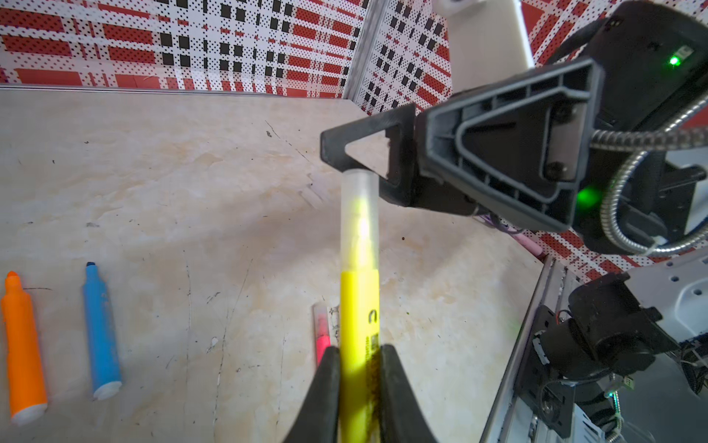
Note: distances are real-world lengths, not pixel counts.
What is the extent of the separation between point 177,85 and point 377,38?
557mm

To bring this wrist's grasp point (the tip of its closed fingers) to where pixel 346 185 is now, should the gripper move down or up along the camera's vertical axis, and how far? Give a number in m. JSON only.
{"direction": "up", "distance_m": 0.063}

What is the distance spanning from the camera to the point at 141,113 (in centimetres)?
41.5

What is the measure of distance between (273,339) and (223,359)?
4.6cm

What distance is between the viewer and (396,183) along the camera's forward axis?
0.170m

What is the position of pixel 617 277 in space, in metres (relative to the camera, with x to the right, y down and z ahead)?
(0.313, 0.066, 0.298)

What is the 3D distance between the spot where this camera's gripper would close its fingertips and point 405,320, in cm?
26.0

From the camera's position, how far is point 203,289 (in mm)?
267

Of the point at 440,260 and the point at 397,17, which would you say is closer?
the point at 440,260

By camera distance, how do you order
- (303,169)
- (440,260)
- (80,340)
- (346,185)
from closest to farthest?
(346,185) → (80,340) → (440,260) → (303,169)

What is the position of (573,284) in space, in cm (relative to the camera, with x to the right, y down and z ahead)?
(48.0, 13.6, 55.4)

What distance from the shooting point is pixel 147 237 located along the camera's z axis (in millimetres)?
281

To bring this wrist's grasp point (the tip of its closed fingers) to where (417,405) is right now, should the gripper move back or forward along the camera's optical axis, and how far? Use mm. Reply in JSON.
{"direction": "back", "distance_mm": 27}

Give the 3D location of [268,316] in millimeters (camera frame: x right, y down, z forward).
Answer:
(-98, 100, 272)

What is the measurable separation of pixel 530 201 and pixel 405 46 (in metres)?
0.761

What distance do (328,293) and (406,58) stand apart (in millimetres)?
680

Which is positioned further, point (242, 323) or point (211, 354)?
point (242, 323)

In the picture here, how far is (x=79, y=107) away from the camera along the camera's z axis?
14.75 inches

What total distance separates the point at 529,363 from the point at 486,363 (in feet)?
0.224

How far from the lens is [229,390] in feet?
0.718

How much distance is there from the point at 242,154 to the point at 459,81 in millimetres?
391

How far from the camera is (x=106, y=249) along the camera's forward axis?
10.16 inches

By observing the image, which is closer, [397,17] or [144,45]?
[144,45]

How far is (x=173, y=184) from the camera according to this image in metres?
0.344

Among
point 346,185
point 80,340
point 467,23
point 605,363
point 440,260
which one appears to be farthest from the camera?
point 440,260

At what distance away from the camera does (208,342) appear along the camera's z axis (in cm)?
23.7

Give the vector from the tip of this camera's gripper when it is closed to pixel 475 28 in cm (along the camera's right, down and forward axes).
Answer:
(6.6, -15.1, 4.5)
